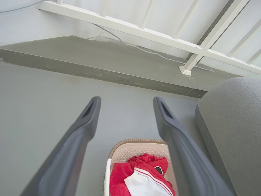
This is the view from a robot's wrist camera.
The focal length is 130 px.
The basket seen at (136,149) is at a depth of 44 centimeters.
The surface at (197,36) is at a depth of 95 centimeters.
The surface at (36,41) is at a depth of 60 centimeters.
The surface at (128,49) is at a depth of 84 centimeters.
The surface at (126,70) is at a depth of 69 centimeters.
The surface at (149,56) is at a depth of 88 centimeters.
